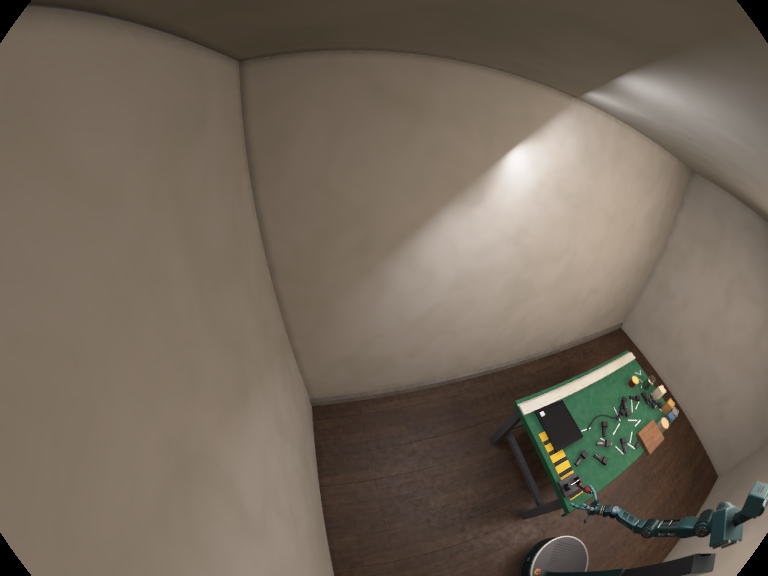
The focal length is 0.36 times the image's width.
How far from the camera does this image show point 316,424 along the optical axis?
2.199 meters

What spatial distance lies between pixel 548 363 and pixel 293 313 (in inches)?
110.91

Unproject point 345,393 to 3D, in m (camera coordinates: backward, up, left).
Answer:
(-2.370, -0.966, 0.352)

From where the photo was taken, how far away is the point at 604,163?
140.2 cm

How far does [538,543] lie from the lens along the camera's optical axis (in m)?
1.196

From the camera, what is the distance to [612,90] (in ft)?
1.991

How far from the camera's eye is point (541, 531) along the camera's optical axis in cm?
132.8

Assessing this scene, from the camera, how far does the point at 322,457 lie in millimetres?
1955

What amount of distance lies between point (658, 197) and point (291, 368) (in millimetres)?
3791

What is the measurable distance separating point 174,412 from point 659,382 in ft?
15.692

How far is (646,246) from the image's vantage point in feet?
7.008

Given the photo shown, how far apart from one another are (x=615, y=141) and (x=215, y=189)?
7.967 feet

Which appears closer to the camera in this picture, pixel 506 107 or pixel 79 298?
pixel 79 298

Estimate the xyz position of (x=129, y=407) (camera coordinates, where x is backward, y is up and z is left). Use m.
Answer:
(-0.267, -0.186, 0.397)

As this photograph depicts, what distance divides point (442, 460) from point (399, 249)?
1.767 meters

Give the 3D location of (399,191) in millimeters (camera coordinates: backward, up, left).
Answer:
(-1326, 487, -78)

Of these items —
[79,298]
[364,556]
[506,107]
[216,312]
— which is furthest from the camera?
[364,556]

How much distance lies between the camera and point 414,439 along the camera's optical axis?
6.962ft

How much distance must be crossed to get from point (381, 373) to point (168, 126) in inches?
87.19

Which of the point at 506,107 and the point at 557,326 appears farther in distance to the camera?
the point at 557,326

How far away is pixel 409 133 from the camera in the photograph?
1146 millimetres

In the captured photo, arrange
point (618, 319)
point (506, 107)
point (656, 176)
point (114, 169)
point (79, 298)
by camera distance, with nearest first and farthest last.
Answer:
point (79, 298)
point (114, 169)
point (506, 107)
point (656, 176)
point (618, 319)

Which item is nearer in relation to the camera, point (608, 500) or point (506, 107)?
point (506, 107)
